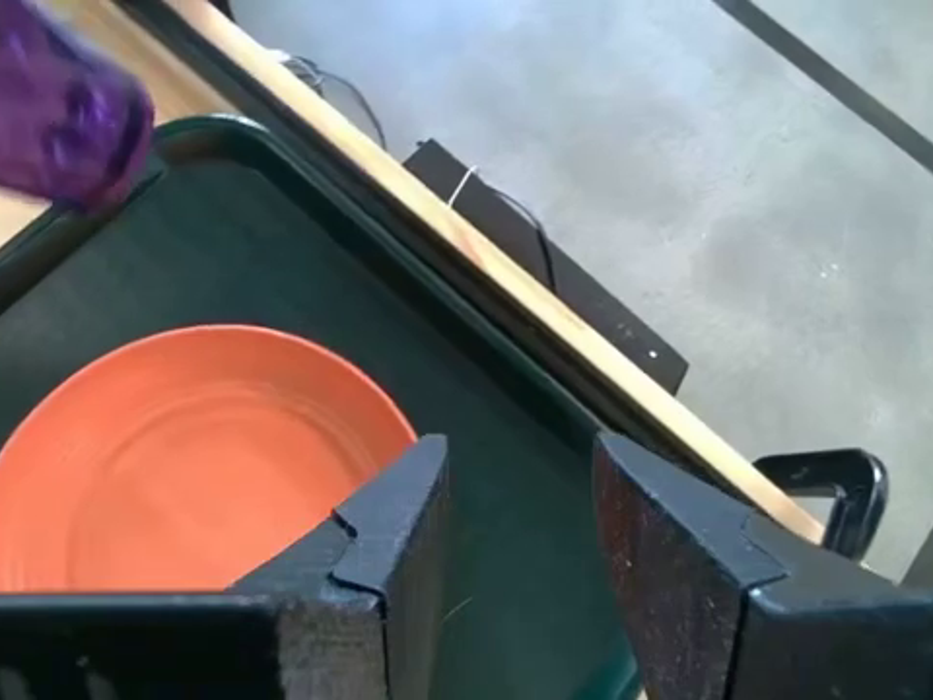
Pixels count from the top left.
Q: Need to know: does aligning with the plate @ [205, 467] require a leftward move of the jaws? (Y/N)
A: Y.
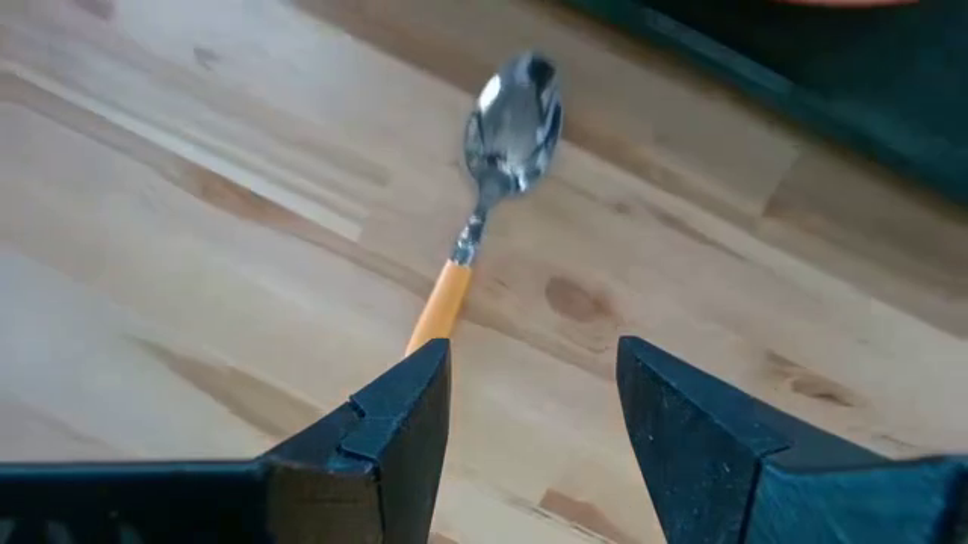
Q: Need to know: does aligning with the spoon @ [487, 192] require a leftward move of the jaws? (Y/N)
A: Y.
